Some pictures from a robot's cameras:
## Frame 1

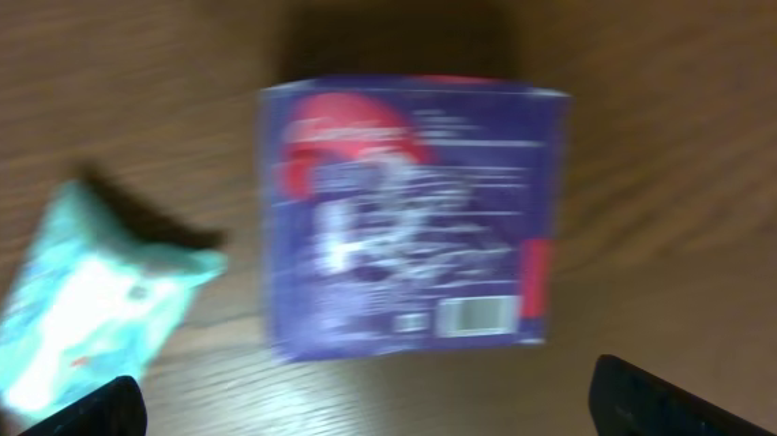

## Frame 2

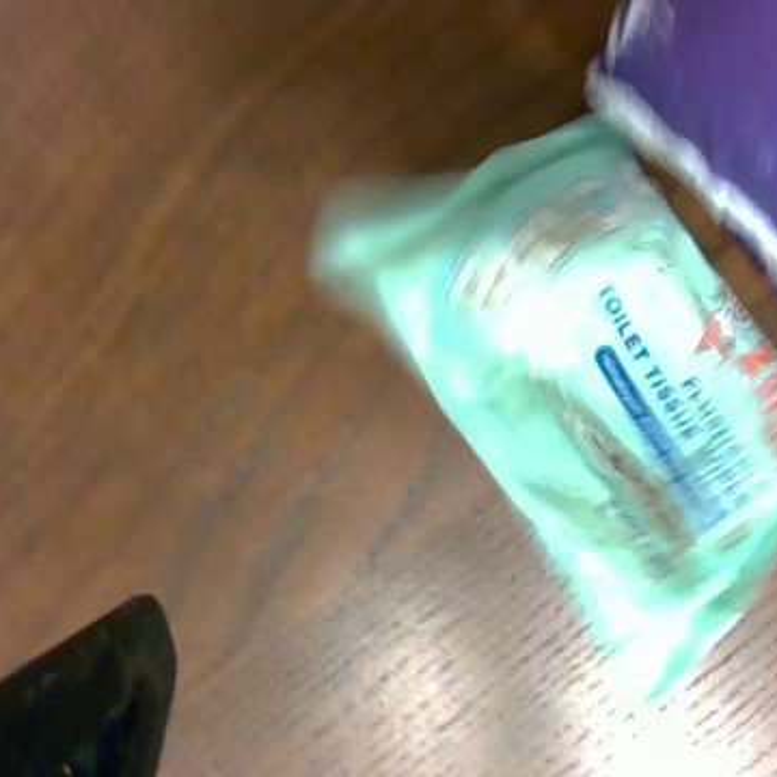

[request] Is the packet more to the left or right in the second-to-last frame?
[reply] Left
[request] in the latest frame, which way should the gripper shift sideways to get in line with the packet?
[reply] Right
